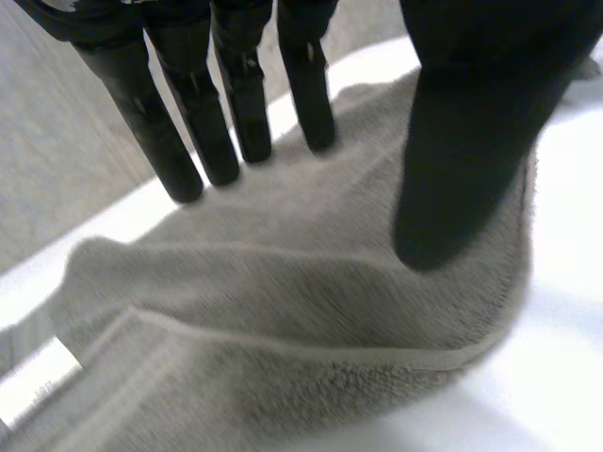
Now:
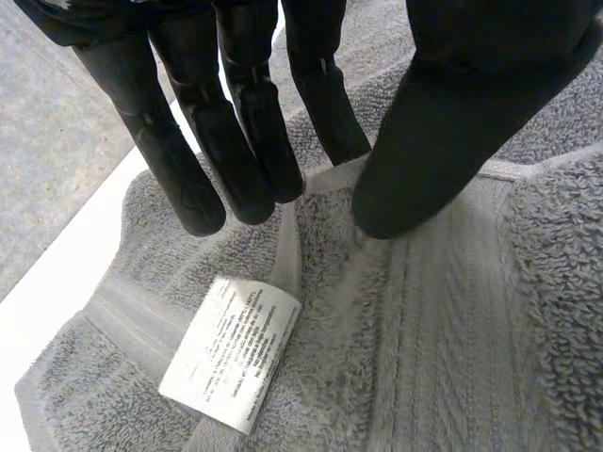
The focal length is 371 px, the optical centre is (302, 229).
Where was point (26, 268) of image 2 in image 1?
[10, 267]
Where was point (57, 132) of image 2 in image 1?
[72, 169]
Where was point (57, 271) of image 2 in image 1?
[28, 279]
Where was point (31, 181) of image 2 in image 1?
[39, 201]
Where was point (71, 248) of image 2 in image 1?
[47, 263]
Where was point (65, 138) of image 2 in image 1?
[77, 175]
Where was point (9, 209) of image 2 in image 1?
[14, 219]
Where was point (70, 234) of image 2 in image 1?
[52, 250]
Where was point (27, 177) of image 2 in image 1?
[37, 198]
